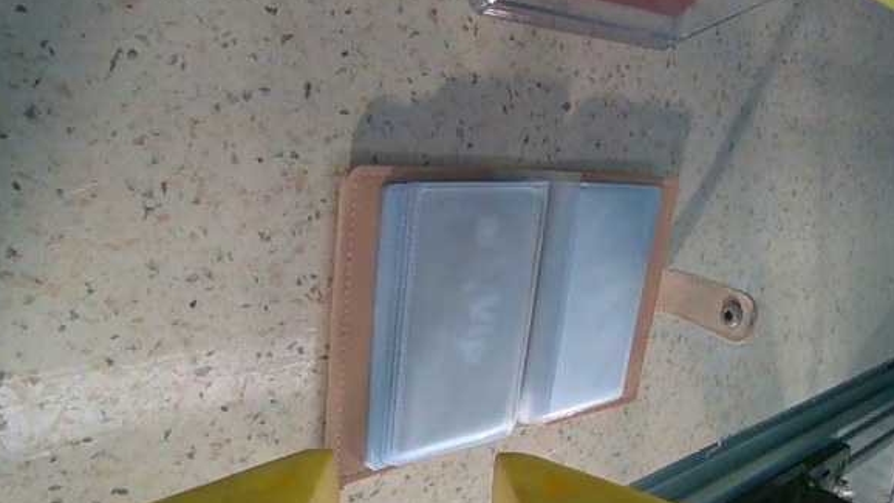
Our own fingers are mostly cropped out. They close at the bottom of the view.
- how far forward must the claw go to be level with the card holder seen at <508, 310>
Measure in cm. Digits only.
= 11.4
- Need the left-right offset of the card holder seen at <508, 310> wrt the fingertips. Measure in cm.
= right 3.2
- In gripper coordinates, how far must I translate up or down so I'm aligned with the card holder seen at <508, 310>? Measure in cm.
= down 3.9
